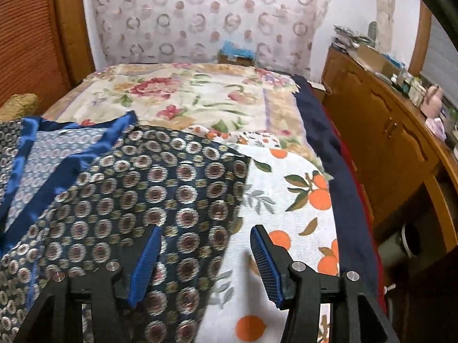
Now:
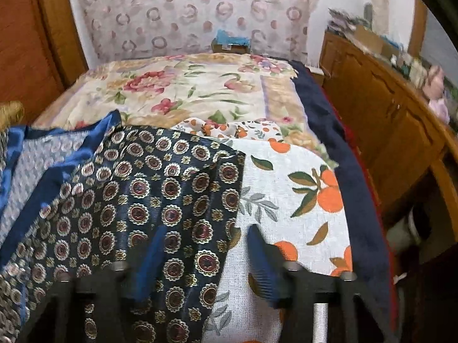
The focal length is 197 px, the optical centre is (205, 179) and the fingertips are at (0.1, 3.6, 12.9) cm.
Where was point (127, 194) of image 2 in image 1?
[146, 181]
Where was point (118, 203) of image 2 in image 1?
[137, 189]
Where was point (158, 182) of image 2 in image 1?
[174, 174]
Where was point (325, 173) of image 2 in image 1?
[316, 177]
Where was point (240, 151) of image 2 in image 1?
[245, 155]
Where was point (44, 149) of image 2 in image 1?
[60, 140]
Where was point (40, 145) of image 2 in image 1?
[56, 136]
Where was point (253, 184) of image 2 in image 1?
[254, 182]
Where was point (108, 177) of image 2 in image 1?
[128, 168]
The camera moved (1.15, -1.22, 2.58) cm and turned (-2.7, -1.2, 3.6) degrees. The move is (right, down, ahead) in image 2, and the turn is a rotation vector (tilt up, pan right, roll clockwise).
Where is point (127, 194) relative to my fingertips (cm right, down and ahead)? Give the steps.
Match in image 1: (146, 181)
Lens distortion: too large to triangulate
Depth by eye ≈ 13.9 cm
Right of the camera ≈ -5.9 cm
Down from the camera ≈ 1.1 cm
Offset = (right, down, depth) − fingertips = (-5.9, 1.1, 13.9) − (0.1, 3.6, 12.9) = (-6.0, -2.5, 1.0) cm
Between the fingers? no
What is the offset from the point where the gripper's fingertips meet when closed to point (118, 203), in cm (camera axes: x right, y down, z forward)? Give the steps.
Match in image 1: (137, 189)
Lens distortion: too large to triangulate
Depth by eye ≈ 13.7 cm
Right of the camera ≈ -6.6 cm
Down from the camera ≈ 1.8 cm
Offset = (right, down, depth) − fingertips = (-6.6, 1.8, 13.7) − (0.1, 3.6, 12.9) = (-6.7, -1.8, 0.8) cm
Between the fingers? no
